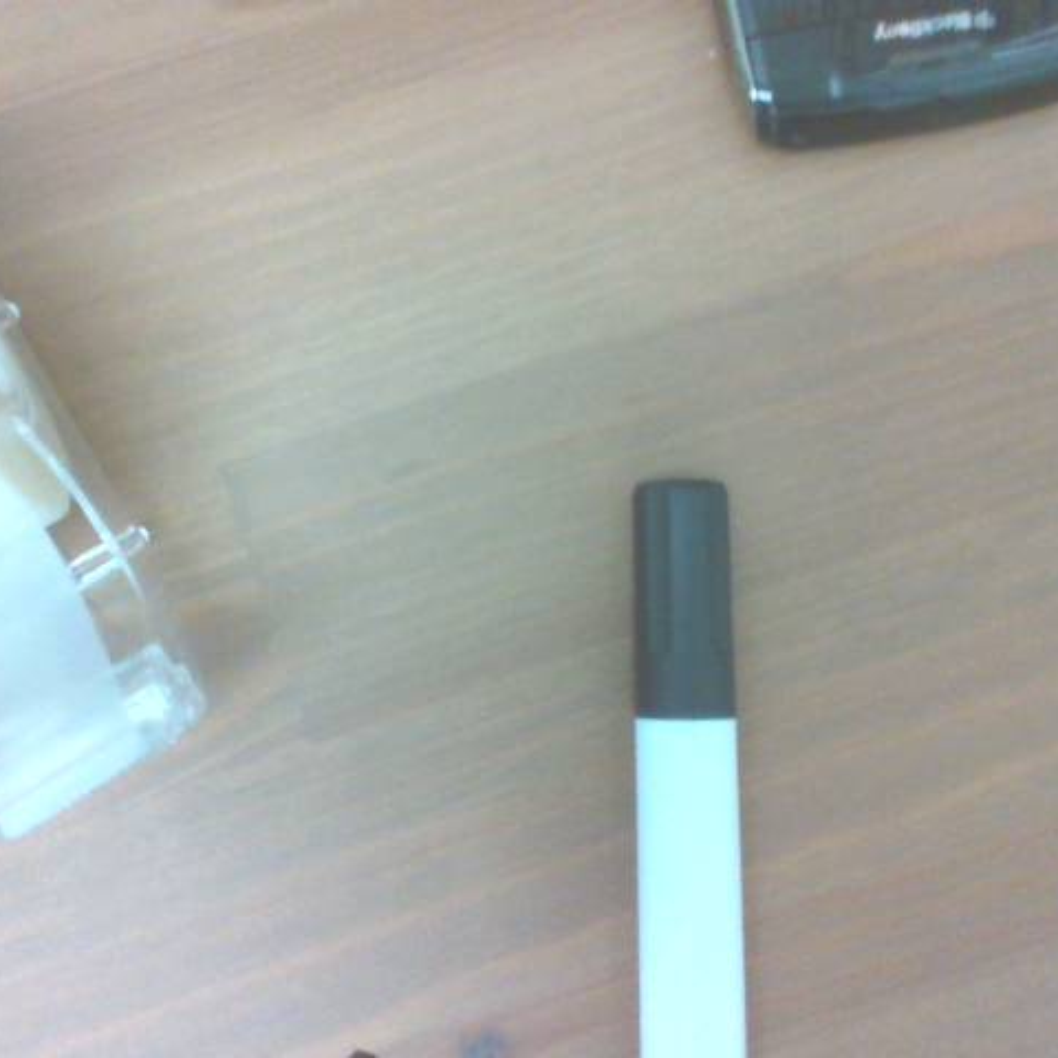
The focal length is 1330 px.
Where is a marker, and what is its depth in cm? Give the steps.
Location: (688, 781)
Edge pixels: (638, 770), (737, 768)
Apparent size = √((737 − 638)² + (770 − 768)²) = 99 px
Physical size ≈ 1.4 cm
Depth = focal length × physical size ÷ apparent size = 1330 × 1.4 ÷ 99 = 18.8 cm
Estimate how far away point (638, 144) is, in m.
0.213
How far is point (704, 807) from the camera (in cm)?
19.1
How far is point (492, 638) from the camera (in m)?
0.206
